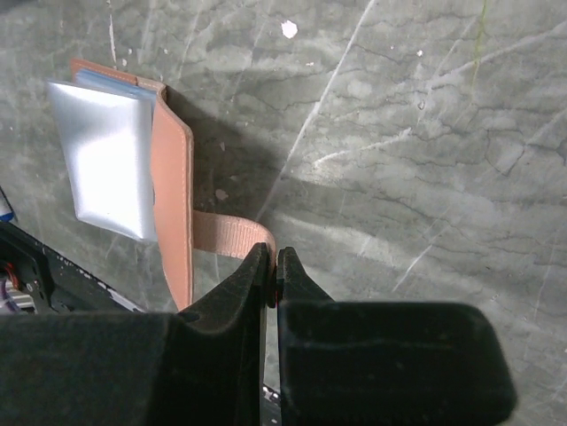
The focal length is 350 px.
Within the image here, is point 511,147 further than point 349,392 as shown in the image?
Yes

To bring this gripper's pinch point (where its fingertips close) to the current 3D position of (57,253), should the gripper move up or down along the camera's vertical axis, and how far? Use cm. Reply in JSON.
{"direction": "down", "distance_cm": 2.6}

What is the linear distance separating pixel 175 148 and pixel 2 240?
360mm

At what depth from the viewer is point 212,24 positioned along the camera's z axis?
0.164 meters

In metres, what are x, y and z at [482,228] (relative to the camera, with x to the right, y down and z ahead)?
(0.076, 0.007, 0.136)

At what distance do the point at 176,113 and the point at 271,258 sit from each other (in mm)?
111

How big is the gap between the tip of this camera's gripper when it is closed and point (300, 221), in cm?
3.3

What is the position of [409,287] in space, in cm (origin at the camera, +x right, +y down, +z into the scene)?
(5.5, 3.5, 16.1)

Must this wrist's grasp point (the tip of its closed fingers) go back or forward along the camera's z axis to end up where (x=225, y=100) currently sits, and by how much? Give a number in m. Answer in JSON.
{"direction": "forward", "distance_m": 0.026}

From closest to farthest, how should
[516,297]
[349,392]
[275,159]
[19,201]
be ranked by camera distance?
[349,392]
[516,297]
[275,159]
[19,201]

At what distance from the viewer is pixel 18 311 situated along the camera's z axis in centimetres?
45.3

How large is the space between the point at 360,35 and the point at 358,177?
5.7 cm

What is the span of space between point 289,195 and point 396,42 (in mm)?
83

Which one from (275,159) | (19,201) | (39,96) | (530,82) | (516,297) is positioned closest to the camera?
(530,82)

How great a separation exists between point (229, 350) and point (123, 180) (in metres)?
0.189

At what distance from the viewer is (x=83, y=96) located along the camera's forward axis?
0.625 ft

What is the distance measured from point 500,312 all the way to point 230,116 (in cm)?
15.2

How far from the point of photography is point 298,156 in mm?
166

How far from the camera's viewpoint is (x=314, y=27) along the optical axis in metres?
0.141

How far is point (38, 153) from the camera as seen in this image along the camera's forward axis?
0.291 meters

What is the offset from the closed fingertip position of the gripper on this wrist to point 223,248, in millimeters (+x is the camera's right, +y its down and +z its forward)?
(-28, 1, 15)

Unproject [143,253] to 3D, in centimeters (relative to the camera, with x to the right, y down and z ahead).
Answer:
(-11.2, 3.3, 26.4)

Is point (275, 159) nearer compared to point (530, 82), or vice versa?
point (530, 82)

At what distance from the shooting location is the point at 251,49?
0.159m

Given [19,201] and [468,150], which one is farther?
[19,201]

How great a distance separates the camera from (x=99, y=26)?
20.2 centimetres

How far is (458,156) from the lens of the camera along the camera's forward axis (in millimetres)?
131
